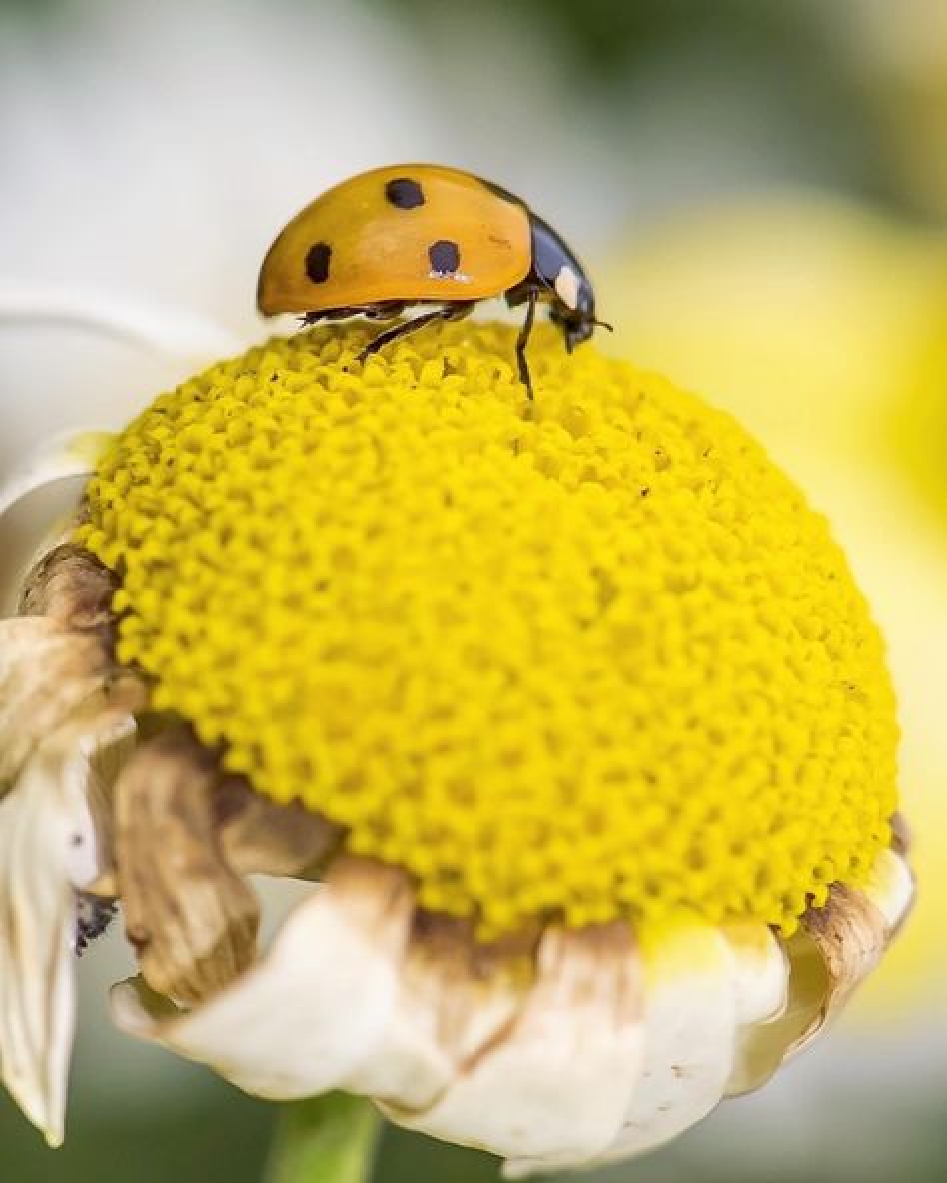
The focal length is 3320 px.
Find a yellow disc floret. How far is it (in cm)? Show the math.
Pixel: (508, 624)
Opposite edges: (112, 450), (892, 798)
Apparent span = √((892 - 112)² + (798 - 450)²) = 854 px
Actual span ≈ 1.7 cm
Depth = focal length · actual span / apparent span = 3320 · 1.7 / 854 = 6.6 cm
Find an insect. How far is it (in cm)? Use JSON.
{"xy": [424, 256], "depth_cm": 7.3}
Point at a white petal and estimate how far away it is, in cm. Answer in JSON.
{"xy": [296, 992], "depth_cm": 6.4}
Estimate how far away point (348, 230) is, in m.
0.074
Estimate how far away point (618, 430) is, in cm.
7.2
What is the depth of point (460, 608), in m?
0.066
